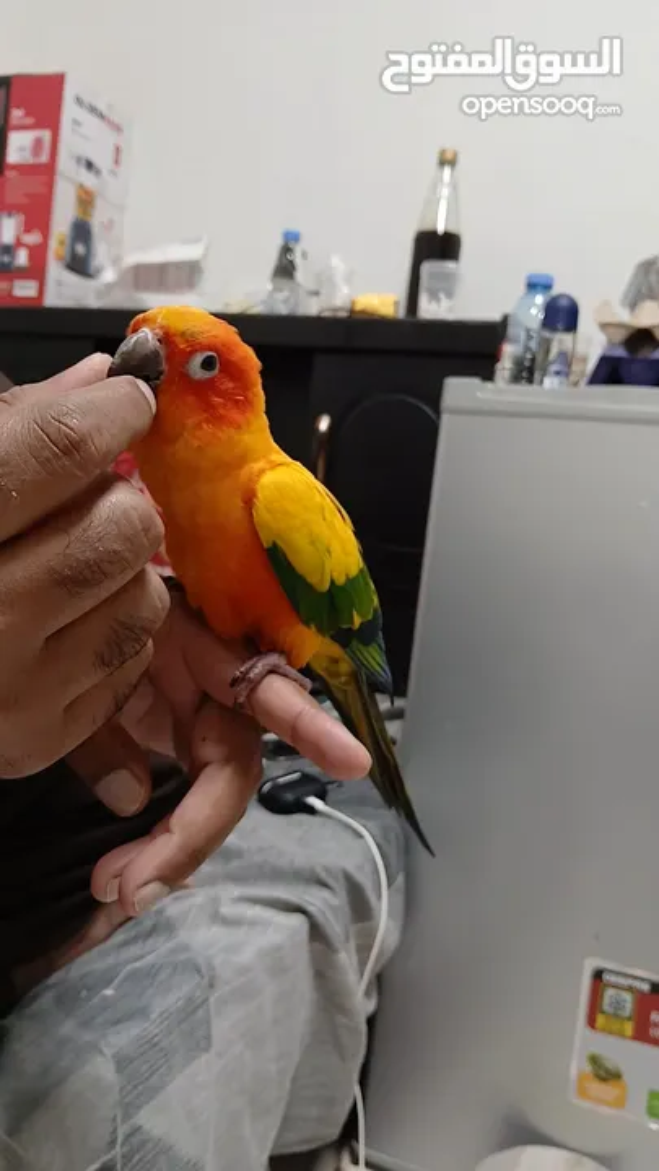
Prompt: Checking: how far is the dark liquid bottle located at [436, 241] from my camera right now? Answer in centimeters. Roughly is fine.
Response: 232 cm

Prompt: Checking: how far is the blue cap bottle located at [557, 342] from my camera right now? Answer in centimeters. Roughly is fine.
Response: 188 cm

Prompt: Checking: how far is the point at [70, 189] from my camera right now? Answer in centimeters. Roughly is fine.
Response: 244 cm

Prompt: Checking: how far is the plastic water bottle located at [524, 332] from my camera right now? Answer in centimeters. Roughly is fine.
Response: 196 cm

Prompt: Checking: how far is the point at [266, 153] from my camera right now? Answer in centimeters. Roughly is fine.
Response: 252 cm

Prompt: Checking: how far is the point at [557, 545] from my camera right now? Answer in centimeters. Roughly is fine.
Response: 169 cm

